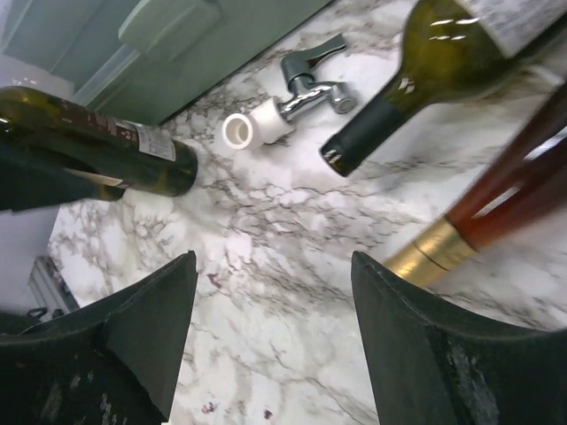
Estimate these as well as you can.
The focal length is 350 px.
Where should a robot be, right or left of the bottle near x=463, y=46, to pull it away from the side edge of the picture it's nearest?
Answer:
Left
Placing a thin print of this photo face down on a lightbox and looking down through the paper, which side would the bottle near x=463, y=46 appear on: left or right?
Answer:
Left
Does dragging the gold cap near x=439, y=248 rightward take it away from the middle of the image?
Answer:
Yes
